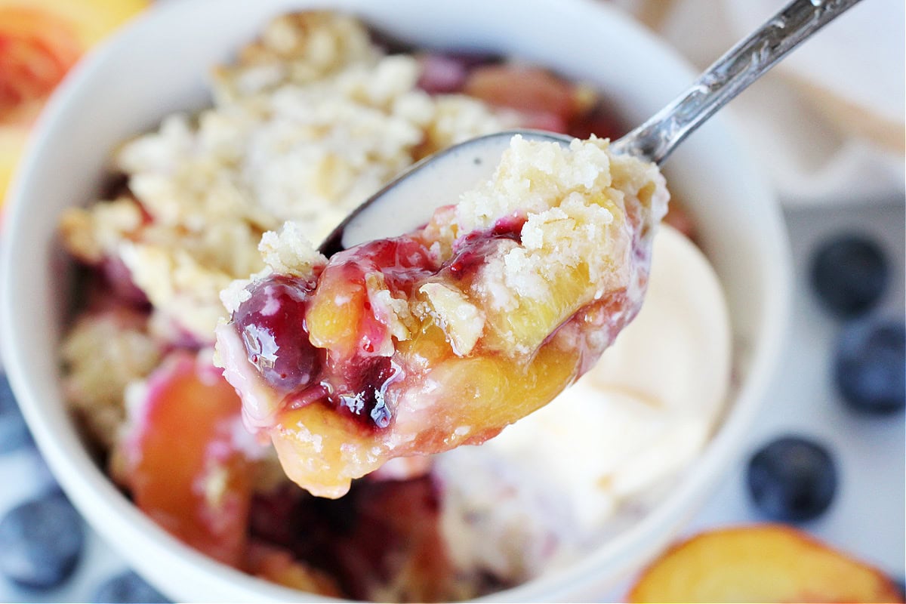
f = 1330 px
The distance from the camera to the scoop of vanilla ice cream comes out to 19.9 centimetres.
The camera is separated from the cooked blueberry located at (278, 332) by 14.7 centimetres.
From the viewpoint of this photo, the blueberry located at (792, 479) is 22.5 centimetres away.
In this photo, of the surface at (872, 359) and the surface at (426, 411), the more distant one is the surface at (872, 359).
